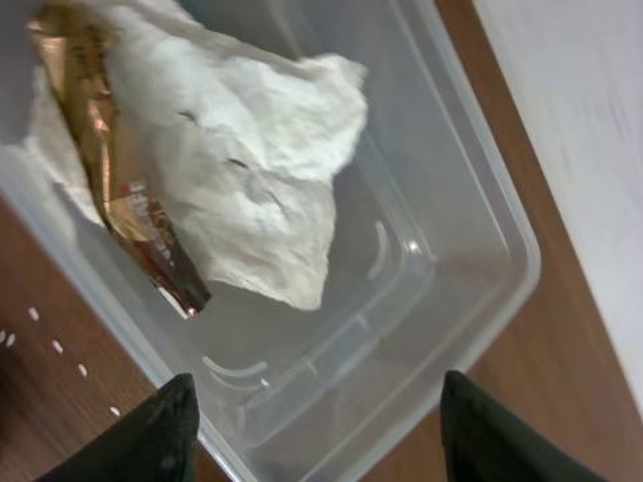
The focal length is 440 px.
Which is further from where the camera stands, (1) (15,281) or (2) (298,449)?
(2) (298,449)

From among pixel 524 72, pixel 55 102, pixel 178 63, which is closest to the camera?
pixel 55 102

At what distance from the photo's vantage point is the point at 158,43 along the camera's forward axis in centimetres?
22.9

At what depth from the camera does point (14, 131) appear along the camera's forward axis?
8.43 inches

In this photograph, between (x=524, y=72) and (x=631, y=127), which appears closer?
(x=631, y=127)

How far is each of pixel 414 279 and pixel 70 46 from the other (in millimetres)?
248

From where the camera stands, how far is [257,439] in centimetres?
26.7

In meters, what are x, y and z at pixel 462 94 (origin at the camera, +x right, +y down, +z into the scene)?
(0.069, -0.072, 0.212)

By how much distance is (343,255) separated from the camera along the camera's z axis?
29.7cm

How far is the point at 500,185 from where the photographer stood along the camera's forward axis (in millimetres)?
216

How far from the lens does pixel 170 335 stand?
0.245 m

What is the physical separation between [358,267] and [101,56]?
0.633 feet

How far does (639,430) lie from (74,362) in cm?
54.1

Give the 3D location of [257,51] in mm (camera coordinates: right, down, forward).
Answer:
(-37, -109, 251)

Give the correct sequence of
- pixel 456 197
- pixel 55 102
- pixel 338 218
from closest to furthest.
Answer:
pixel 55 102 < pixel 456 197 < pixel 338 218

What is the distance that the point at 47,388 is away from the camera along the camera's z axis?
22.2 cm

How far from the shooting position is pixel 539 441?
0.210ft

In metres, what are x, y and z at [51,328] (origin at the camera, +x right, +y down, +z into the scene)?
(-0.140, 0.045, 0.223)

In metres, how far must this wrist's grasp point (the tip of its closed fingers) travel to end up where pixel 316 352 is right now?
0.195

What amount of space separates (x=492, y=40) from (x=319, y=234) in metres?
0.239

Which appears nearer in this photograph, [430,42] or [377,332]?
[430,42]

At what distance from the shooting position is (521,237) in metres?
0.223

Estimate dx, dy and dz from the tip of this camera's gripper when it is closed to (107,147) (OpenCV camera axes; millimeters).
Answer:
(-97, -76, 103)

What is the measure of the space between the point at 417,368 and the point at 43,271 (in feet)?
0.654

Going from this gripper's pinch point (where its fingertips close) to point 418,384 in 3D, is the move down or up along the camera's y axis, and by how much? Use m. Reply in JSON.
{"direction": "down", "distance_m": 0.036}

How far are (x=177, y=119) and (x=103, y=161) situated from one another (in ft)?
0.187

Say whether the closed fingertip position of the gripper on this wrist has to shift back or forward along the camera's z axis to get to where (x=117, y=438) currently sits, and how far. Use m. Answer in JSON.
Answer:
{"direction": "back", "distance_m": 0.029}
